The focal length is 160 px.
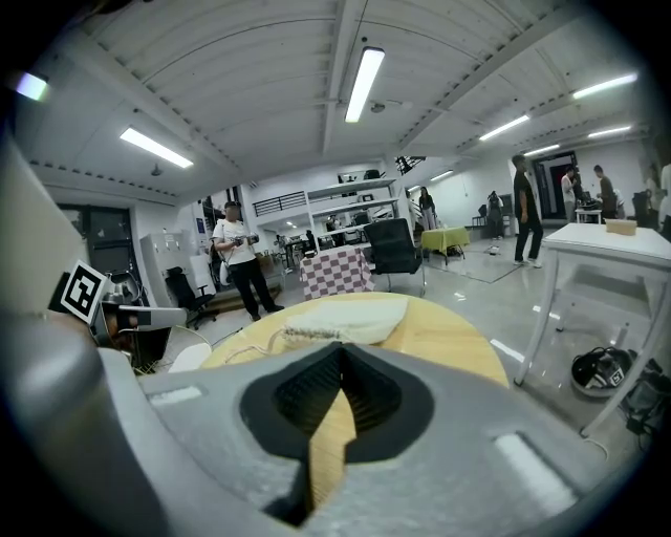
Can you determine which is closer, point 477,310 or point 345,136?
point 477,310

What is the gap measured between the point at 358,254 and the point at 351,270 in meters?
0.174

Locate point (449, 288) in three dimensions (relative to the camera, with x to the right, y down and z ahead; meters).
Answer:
(1.476, 0.321, 1.869)

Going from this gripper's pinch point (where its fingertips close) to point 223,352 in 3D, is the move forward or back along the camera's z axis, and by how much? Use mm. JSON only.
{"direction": "forward", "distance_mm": 214}

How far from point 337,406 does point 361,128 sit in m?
3.766

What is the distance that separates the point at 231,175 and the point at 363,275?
3.814 metres

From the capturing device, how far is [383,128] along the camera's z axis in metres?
2.641

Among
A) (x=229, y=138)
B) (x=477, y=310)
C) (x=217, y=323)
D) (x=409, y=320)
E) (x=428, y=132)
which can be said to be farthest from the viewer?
(x=428, y=132)

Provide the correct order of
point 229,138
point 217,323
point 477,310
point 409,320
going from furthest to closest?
point 217,323
point 229,138
point 477,310
point 409,320

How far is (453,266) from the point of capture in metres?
2.574

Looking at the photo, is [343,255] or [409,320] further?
[343,255]

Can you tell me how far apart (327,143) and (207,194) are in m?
3.156

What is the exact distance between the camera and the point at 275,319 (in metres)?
0.472

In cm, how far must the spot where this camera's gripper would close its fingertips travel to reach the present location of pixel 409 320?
28.9

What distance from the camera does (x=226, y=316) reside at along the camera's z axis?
2695 mm

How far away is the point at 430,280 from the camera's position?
229.2 cm

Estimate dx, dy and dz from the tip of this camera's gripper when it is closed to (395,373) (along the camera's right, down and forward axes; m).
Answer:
(0.035, 0.001, -0.040)

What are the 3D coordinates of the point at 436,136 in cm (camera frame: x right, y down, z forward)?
(239.7, -314.8, 289.9)

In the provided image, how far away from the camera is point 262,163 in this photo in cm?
310.8

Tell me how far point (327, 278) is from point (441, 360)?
1.443m

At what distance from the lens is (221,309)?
2941mm

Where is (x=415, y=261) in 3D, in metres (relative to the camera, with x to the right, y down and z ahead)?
(0.833, -0.036, 1.627)

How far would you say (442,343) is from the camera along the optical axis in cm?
23.7

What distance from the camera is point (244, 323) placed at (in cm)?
226.6

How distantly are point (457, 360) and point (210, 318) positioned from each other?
12.747ft

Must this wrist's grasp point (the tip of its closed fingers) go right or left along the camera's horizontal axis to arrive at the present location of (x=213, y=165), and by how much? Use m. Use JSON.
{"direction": "left", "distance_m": 2.532}

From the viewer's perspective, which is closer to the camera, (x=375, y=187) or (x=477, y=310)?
(x=477, y=310)
